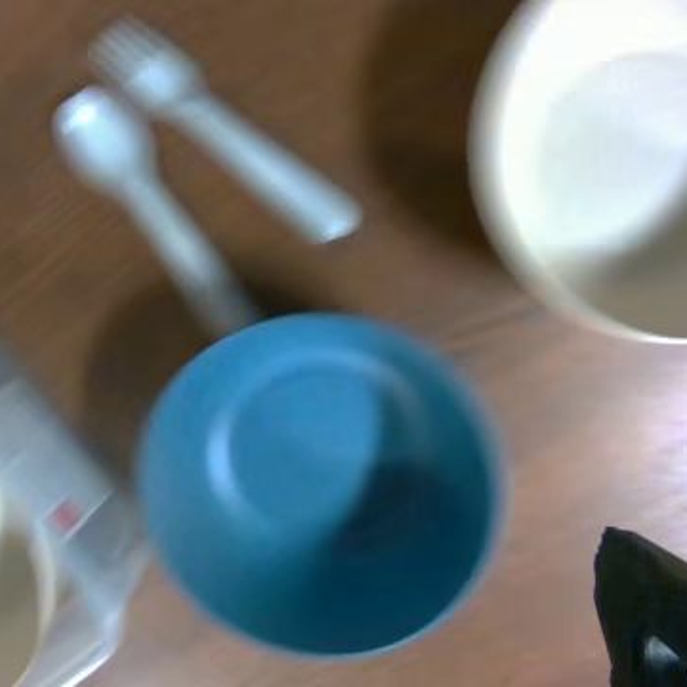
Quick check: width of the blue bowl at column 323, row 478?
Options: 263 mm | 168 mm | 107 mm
168 mm
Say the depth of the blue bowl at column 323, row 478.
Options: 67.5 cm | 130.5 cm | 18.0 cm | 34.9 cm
34.9 cm
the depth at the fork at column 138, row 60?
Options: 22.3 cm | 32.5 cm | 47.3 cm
32.5 cm
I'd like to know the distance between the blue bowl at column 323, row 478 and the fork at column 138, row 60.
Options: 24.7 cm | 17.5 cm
24.7 cm
